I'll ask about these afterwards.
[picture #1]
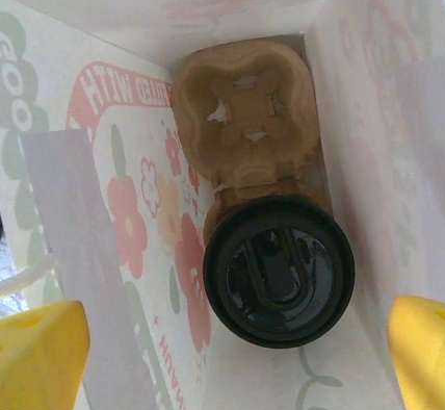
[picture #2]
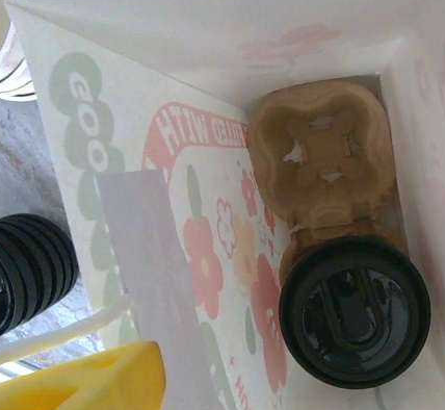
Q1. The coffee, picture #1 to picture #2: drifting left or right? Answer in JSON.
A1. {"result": "right"}

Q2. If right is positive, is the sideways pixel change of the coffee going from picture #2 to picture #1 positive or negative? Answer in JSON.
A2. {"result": "negative"}

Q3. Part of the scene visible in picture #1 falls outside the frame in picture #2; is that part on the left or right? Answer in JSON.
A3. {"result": "right"}

